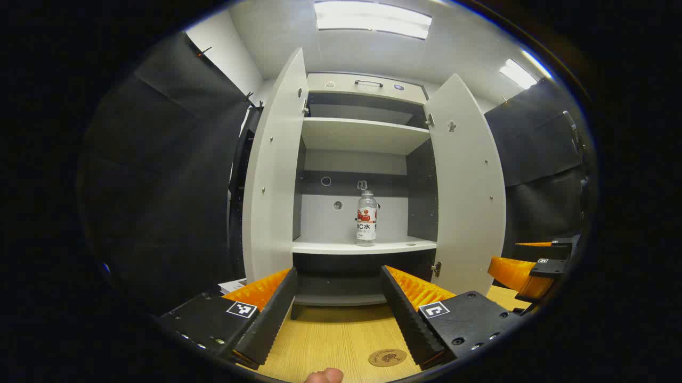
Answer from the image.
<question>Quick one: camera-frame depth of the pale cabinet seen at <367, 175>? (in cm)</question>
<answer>That's 75.6 centimetres.</answer>
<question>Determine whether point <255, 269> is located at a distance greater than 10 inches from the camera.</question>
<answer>No.</answer>
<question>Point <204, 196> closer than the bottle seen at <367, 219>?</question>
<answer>No.</answer>
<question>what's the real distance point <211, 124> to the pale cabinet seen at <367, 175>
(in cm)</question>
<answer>My estimate is 87.9 centimetres.</answer>
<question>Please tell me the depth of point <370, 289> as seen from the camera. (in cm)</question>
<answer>52.7 centimetres, roughly.</answer>
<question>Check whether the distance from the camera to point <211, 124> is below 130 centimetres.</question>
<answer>Yes.</answer>
